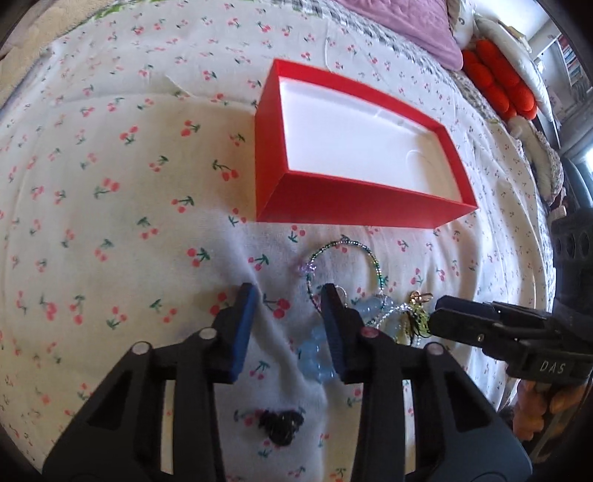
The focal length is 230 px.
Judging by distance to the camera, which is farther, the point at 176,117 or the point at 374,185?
the point at 176,117

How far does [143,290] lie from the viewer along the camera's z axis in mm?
101

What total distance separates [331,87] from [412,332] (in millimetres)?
192

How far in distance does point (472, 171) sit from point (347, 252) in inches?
12.04

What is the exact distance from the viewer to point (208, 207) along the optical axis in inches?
4.84

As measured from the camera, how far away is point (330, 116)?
0.447 feet

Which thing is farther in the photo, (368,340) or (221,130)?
(221,130)

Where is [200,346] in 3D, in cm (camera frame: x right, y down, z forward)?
(-3.1, 4.0, 7.0)

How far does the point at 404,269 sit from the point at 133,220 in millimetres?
191

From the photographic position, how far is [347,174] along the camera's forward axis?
12.5cm

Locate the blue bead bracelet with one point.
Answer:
(314,352)

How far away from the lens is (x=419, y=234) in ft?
0.595

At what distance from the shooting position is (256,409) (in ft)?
0.334

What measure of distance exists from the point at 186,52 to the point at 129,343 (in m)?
0.228

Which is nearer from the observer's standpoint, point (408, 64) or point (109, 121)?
point (109, 121)

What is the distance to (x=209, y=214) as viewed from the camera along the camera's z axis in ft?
0.401

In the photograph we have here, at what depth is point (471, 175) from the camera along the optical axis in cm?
26.2

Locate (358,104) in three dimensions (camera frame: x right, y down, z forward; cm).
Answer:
(5.4, -9.7, 14.7)
